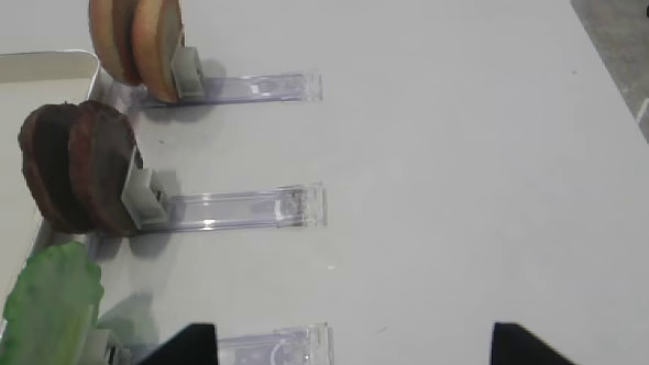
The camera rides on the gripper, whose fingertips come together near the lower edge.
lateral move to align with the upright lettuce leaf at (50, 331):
14.8 cm to the left
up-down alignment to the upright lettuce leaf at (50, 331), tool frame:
6.8 cm down
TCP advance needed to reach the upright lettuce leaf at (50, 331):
12.8 cm
